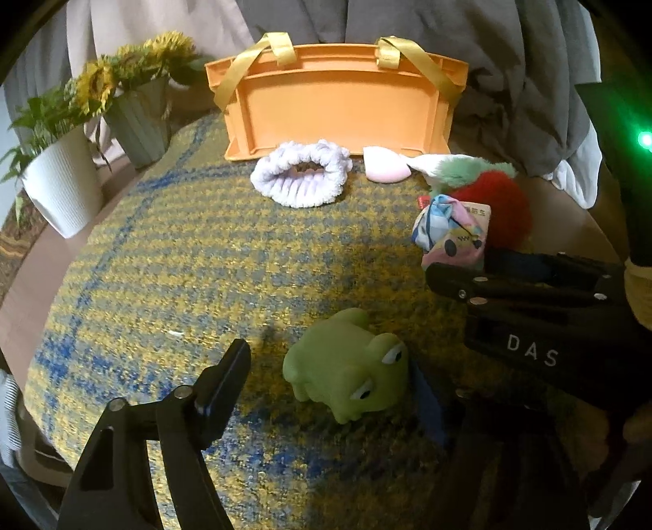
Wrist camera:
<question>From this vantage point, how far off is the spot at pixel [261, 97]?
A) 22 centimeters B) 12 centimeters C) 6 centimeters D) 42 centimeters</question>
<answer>A</answer>
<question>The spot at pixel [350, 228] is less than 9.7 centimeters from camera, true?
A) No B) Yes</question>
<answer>A</answer>
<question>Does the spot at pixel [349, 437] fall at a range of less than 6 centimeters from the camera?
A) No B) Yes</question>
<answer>A</answer>
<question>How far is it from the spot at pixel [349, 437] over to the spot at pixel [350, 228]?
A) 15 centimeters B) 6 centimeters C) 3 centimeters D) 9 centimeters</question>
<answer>A</answer>
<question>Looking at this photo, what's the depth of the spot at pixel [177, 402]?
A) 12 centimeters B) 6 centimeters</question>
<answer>B</answer>
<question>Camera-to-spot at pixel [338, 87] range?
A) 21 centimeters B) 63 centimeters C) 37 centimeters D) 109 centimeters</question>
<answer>A</answer>
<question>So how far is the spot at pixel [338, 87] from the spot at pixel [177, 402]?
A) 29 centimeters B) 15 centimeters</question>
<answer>A</answer>
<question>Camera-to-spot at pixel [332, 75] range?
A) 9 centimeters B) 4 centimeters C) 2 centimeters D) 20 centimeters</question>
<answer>D</answer>
